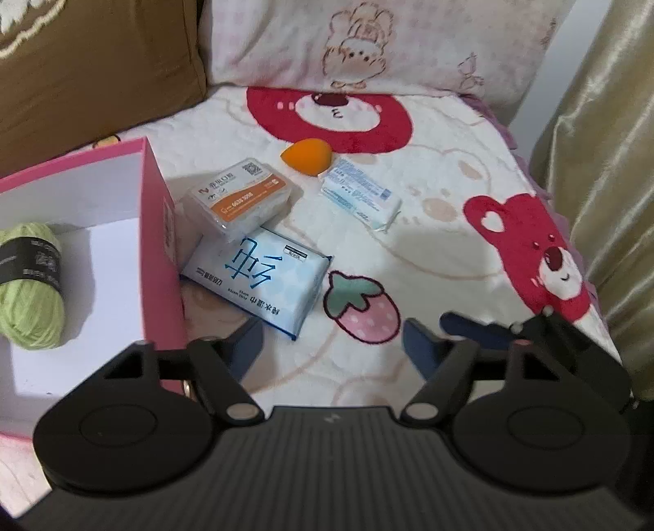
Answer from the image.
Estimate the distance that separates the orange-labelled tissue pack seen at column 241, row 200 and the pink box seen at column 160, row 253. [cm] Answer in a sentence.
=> In the real scene, the orange-labelled tissue pack seen at column 241, row 200 and the pink box seen at column 160, row 253 are separated by 8.7 cm, point to point.
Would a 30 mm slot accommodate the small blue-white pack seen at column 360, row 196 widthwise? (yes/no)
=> No
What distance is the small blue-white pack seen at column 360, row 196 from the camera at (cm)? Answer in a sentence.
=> Seen from the camera, the small blue-white pack seen at column 360, row 196 lies at a depth of 31.3 cm.
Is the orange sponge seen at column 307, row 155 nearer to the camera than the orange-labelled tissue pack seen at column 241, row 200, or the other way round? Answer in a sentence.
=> Comparing the orange-labelled tissue pack seen at column 241, row 200 and the orange sponge seen at column 307, row 155, the smaller distance from the camera belongs to the orange-labelled tissue pack.
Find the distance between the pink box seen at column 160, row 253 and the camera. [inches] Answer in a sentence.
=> The pink box seen at column 160, row 253 has a depth from the camera of 7.6 in.
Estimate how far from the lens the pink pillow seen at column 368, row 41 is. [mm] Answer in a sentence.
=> Relative to the camera, the pink pillow seen at column 368, row 41 sits at a depth of 334 mm.
